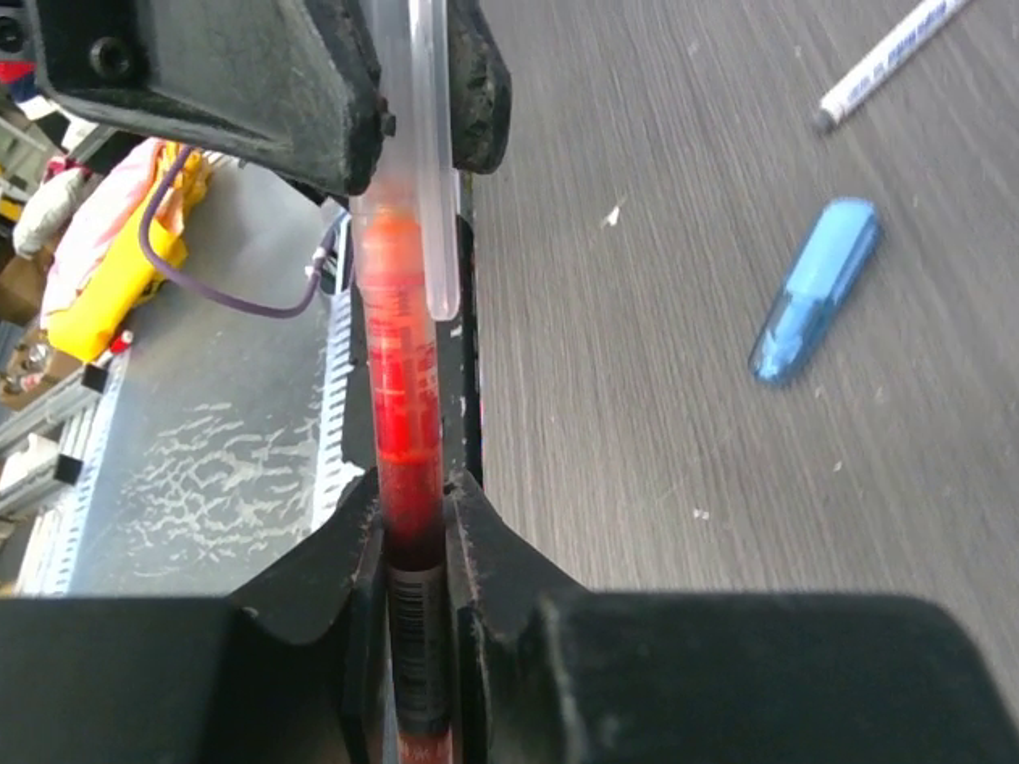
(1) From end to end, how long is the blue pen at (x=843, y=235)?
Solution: The overall length of the blue pen at (x=843, y=235) works out to 91 mm.
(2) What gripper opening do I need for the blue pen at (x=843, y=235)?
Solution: To grasp the blue pen at (x=843, y=235), the gripper must open about 25 mm.
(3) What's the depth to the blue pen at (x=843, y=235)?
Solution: Seen from the camera, the blue pen at (x=843, y=235) lies at a depth of 301 mm.
